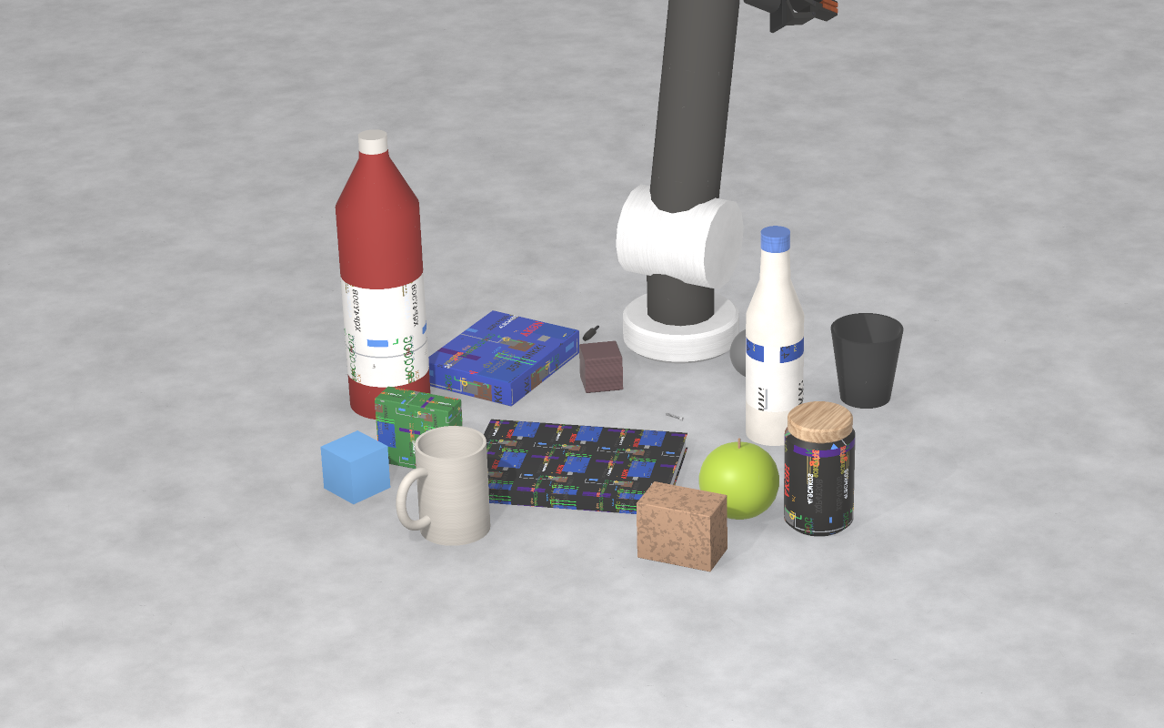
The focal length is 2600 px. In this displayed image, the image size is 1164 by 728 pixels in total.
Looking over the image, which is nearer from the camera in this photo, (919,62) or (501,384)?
(501,384)

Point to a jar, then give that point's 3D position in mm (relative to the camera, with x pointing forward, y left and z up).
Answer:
[819,469], at (2511, -230, -101)

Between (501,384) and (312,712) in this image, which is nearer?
(312,712)

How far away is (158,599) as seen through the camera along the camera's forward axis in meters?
2.48

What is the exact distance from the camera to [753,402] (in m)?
2.71

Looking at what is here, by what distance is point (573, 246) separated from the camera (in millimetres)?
3192

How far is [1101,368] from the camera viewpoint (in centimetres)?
285.9

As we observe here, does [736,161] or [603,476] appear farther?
[736,161]

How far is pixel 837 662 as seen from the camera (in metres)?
2.35

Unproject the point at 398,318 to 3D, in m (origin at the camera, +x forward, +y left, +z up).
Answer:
(2.745, 0.193, 0.047)

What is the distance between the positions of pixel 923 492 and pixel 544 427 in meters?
0.40

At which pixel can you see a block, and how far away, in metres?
[601, 367], 2.826 metres

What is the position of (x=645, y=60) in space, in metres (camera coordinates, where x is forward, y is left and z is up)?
(3.775, -0.092, 0.440)

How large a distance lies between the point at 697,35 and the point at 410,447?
545 mm

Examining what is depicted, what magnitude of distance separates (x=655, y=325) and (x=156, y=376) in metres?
0.56

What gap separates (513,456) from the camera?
2677mm

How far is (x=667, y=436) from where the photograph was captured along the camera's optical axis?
8.880 ft

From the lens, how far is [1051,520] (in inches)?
101.09

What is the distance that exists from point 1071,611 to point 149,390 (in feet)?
3.47
